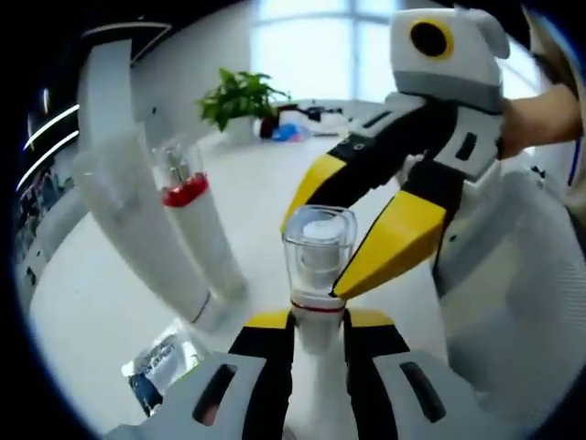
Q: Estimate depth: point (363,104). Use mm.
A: It's roughly 1732 mm from the lens.
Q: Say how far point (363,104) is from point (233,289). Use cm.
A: approx 215.1 cm
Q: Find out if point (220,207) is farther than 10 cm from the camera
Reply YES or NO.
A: YES
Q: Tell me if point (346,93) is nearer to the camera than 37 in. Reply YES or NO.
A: NO
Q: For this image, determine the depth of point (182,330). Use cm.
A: I'd estimate 15.1 cm.
